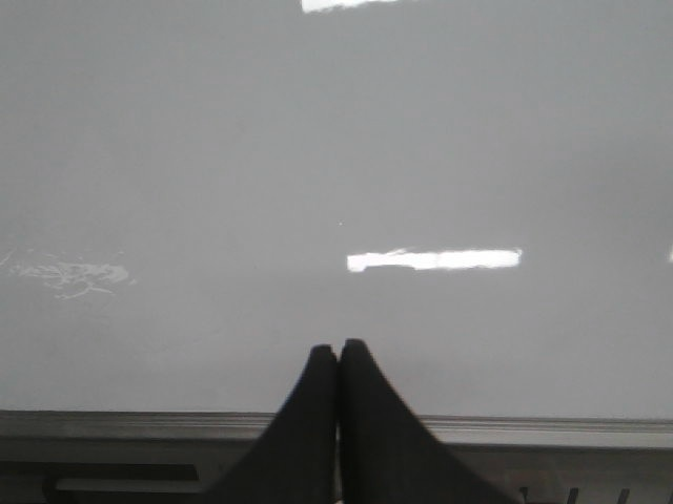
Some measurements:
- In this photo, does point (273, 106) lie less than 75 cm from the point the shot was taken from?
- yes
- In this photo, does point (567, 202) lie less than 20 cm from the point the shot was taken from?
- no
- In this photo, does point (60, 373) lie less than 20 cm from the point the shot was taken from?
- no
- In this photo, does point (61, 330) lie less than 70 cm from the point the shot was taken from?
- yes
- In this photo, does point (607, 129) lie less than 70 cm from the point the shot was taken from?
- yes
- In this photo, does point (610, 394) lie less than 60 cm from the point the shot was taken from?
- yes
